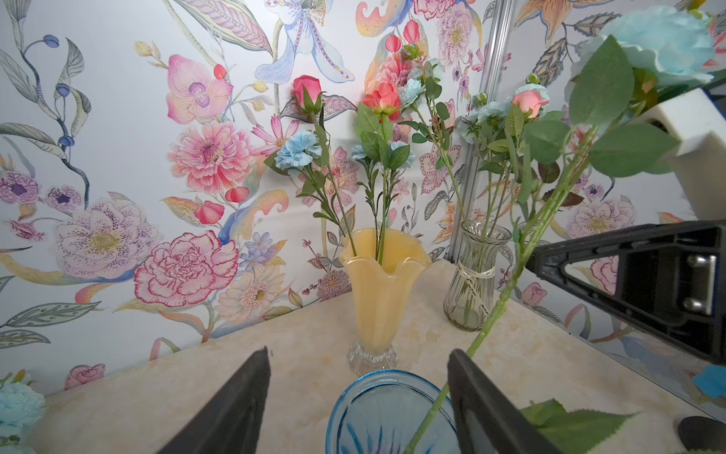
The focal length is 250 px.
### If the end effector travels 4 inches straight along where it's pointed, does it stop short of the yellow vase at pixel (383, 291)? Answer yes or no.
Yes.

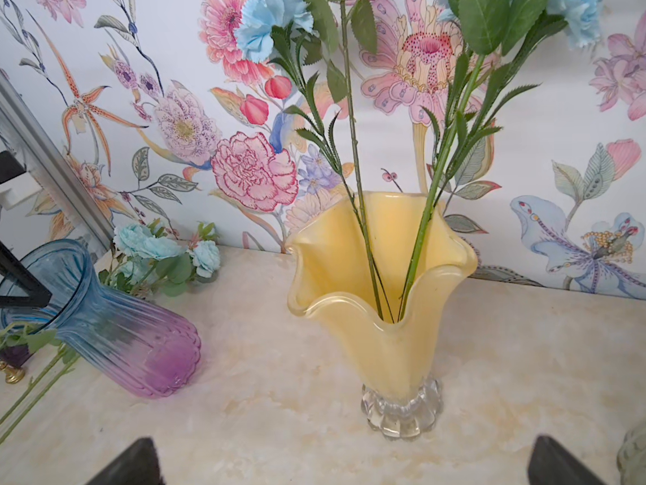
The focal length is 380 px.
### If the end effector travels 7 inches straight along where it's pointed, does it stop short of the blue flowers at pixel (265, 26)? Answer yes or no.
Yes.

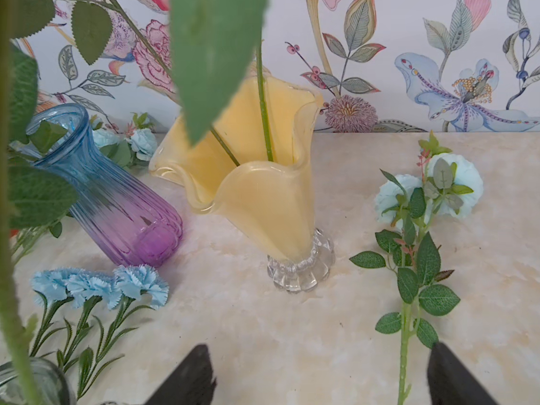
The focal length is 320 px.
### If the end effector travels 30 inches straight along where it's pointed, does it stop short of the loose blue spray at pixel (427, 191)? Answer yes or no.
No.

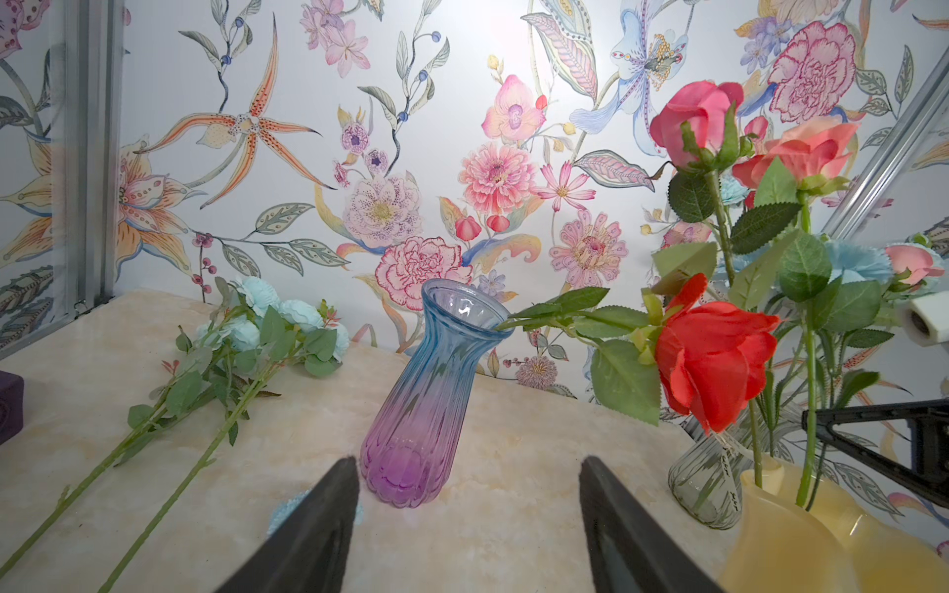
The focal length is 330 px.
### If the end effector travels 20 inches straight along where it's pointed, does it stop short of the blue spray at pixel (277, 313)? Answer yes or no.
No.

